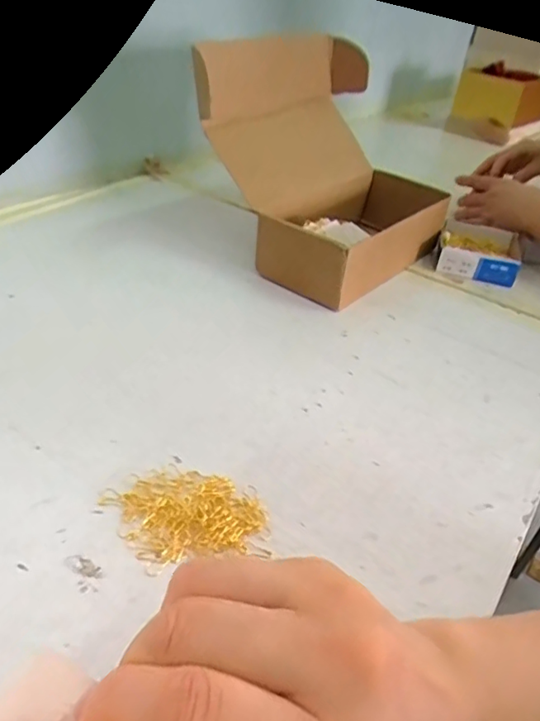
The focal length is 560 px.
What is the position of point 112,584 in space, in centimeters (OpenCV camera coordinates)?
(-9.2, 13.1, 32.8)

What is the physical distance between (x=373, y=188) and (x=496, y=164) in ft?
0.77

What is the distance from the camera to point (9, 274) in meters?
0.60

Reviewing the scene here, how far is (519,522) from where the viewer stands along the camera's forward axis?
0.40 metres

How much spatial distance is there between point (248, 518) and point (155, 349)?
0.22m

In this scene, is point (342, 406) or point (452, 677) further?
point (342, 406)

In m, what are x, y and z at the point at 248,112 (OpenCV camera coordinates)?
(-0.025, -0.287, 0.648)

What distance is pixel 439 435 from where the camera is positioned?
1.527ft

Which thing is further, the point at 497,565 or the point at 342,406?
the point at 342,406

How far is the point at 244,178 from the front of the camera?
2.021ft

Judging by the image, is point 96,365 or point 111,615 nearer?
point 111,615

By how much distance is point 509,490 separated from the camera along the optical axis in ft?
1.39

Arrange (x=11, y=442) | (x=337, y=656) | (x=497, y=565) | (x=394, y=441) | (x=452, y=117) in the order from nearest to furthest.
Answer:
(x=337, y=656), (x=497, y=565), (x=11, y=442), (x=394, y=441), (x=452, y=117)

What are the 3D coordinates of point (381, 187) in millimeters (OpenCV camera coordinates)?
(157, -243, 786)

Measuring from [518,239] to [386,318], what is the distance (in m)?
0.28

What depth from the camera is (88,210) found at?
2.528 ft

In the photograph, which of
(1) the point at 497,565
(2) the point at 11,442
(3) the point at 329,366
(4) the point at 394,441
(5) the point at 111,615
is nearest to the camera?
(5) the point at 111,615

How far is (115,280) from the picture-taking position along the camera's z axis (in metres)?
0.64

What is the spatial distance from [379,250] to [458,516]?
1.094ft

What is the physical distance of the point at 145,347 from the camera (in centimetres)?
53.2

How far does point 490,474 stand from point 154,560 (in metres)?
0.26

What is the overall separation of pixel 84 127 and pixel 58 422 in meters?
0.54

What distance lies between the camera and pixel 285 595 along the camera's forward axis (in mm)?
153
